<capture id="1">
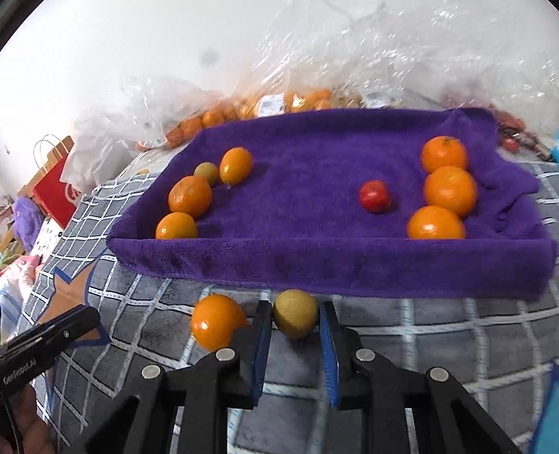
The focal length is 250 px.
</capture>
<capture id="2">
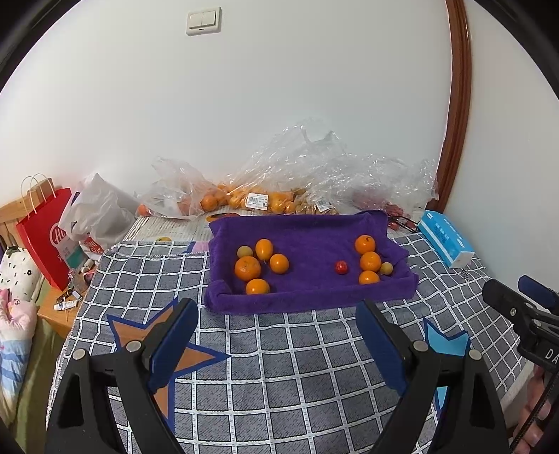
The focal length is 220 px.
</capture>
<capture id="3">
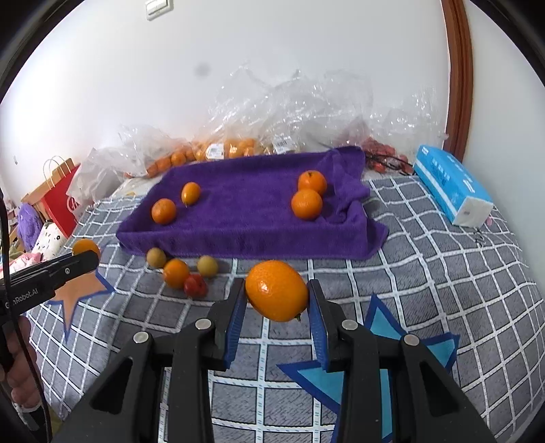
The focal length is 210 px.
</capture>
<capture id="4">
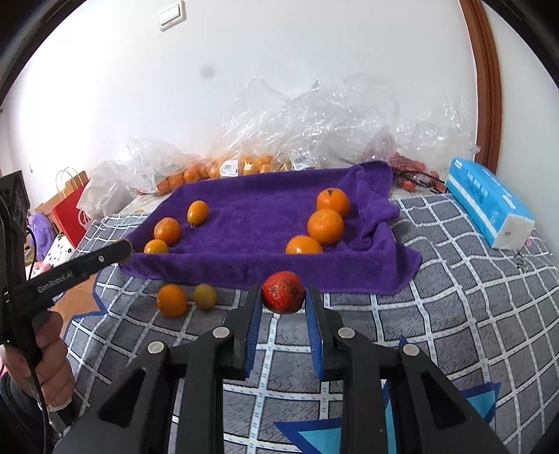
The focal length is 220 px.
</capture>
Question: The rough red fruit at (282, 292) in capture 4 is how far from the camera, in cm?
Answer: 11.0 centimetres

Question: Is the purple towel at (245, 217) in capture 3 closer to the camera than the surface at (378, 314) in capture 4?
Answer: no

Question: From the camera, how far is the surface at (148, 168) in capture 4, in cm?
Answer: 38.6 centimetres

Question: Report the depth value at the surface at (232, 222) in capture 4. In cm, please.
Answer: 30.1 centimetres

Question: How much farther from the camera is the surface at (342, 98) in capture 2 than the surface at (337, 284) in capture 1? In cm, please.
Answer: 36.7 centimetres

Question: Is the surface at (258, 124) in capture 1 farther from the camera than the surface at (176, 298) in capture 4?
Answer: yes

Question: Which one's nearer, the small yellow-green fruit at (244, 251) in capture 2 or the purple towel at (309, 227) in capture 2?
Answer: the small yellow-green fruit

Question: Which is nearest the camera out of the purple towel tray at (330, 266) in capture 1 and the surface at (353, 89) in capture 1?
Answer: the purple towel tray at (330, 266) in capture 1

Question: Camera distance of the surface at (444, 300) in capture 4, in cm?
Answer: 14.6 centimetres

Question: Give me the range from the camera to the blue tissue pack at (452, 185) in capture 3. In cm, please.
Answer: 22.0 centimetres

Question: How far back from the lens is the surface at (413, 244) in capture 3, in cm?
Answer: 20.9 centimetres

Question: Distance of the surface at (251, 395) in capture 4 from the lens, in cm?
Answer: 11.9 centimetres

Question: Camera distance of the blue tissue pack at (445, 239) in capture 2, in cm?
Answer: 39.9 centimetres

